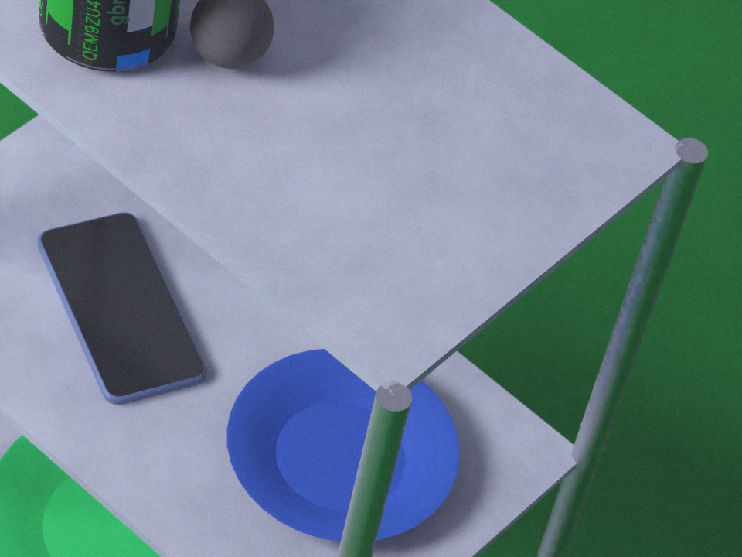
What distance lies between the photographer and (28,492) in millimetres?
2083

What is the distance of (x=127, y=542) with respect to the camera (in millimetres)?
2074

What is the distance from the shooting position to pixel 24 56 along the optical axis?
1552 millimetres

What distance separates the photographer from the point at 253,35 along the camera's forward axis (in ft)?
5.039

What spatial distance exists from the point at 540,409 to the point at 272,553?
52.8cm

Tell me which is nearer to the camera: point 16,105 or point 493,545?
point 493,545

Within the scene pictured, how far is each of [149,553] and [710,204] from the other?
1.993ft

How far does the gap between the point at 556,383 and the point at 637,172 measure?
0.690 m

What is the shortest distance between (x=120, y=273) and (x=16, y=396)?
117 millimetres

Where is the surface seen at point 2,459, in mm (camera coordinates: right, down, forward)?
(-274, 135, 2081)

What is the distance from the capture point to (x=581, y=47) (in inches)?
97.26

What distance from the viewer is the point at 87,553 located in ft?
6.771

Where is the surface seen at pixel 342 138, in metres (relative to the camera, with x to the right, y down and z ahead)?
(-0.016, -0.077, 1.546)

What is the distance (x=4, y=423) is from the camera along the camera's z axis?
83.86 inches

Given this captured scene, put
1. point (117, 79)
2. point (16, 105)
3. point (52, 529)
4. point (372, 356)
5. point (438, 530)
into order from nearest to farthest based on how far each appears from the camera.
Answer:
point (372, 356), point (117, 79), point (438, 530), point (52, 529), point (16, 105)

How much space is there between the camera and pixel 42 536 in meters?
2.067

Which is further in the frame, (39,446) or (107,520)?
(107,520)

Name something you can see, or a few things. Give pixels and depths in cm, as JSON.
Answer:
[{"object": "plate", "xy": [321, 444], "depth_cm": 178.3}]
